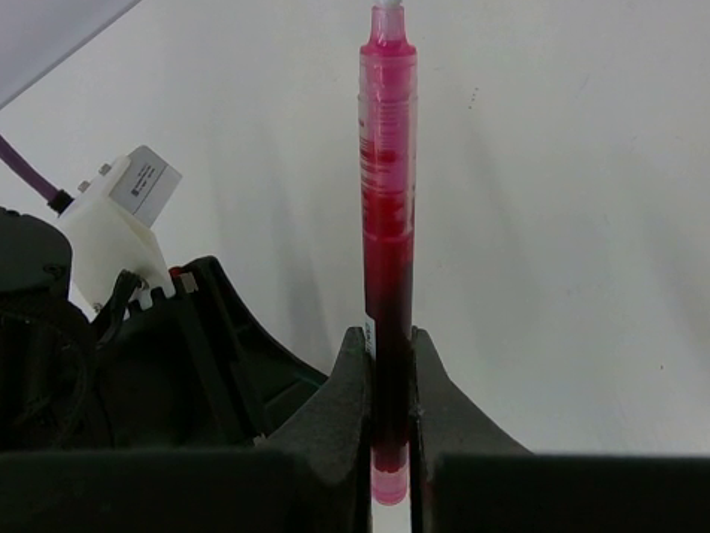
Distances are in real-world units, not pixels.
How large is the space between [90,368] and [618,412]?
22.7cm

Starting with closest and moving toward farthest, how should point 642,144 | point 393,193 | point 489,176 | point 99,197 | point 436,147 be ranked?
point 393,193
point 99,197
point 642,144
point 489,176
point 436,147

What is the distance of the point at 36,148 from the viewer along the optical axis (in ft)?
2.007

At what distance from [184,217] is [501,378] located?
283 mm

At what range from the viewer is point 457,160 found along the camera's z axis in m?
0.346

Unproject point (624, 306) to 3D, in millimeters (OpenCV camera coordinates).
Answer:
(133, 20, 277)

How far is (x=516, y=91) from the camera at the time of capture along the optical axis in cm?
33.5

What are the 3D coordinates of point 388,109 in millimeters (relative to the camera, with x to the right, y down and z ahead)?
(5, -24, 90)

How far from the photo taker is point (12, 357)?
0.170 m

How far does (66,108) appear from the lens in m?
0.599

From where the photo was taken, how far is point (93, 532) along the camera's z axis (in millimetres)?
33

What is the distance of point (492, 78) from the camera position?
345 millimetres

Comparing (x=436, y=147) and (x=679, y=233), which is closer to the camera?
(x=679, y=233)

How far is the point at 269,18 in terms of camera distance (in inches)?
18.36

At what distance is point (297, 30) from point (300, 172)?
11.9 cm

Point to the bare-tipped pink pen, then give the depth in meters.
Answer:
(384, 200), 0.099 meters

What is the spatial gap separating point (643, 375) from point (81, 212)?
0.264 meters

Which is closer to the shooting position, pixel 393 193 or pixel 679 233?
pixel 393 193
